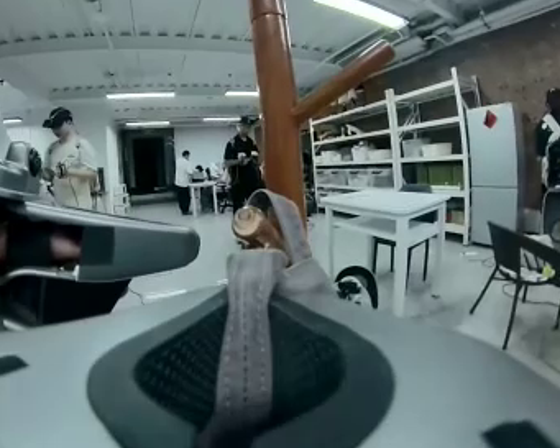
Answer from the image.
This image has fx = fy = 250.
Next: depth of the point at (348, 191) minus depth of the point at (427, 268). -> Approx. 1.8 metres.
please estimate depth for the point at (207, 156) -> Approx. 4.8 metres.
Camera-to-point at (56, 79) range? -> Approx. 2.6 metres.
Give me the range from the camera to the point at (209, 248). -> Approx. 3.2 metres.
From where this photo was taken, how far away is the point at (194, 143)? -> Approx. 4.5 metres.
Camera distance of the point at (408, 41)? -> Approx. 2.5 metres.
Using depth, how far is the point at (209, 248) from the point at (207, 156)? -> Approx. 2.4 metres.
